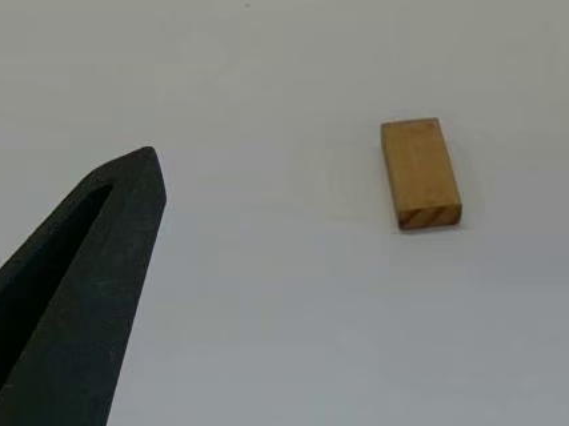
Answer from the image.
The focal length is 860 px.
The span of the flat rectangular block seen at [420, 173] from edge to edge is 1.2 in.
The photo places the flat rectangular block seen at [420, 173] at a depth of 15.7 in.
